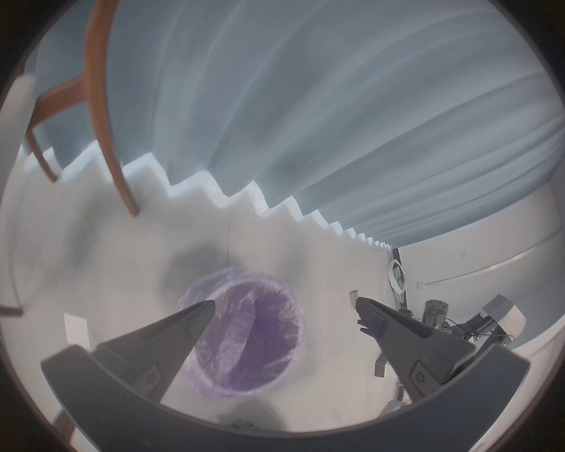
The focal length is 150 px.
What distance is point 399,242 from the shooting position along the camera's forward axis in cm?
160.1

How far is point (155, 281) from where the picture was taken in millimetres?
328

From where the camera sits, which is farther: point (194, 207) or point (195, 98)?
point (194, 207)

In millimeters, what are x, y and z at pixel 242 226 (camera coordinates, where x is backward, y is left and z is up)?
(-563, 155, 0)

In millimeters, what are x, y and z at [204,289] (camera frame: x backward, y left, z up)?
(-228, 133, -106)

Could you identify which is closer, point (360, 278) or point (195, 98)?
point (195, 98)

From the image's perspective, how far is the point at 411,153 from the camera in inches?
14.65

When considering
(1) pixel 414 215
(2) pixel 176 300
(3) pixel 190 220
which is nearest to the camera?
(2) pixel 176 300

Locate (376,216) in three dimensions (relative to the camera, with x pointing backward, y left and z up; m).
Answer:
(-0.818, -0.553, 0.061)

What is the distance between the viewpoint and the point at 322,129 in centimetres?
36.7

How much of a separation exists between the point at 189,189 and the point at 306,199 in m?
0.500

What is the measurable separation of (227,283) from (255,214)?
413 millimetres

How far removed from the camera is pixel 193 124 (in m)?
0.253

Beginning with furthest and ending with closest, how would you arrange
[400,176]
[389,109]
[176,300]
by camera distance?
[400,176] → [176,300] → [389,109]

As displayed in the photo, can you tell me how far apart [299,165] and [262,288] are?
0.377 metres

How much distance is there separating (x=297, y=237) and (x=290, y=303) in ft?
1.477

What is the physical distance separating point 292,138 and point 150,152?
47.4 cm

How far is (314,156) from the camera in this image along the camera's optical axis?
1.383 ft

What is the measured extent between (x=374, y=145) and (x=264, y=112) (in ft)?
0.886

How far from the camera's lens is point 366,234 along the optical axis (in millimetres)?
1207

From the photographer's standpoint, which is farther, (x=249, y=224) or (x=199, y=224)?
(x=249, y=224)

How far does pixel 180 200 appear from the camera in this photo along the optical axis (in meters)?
0.441

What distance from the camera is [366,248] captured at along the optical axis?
1.250 meters
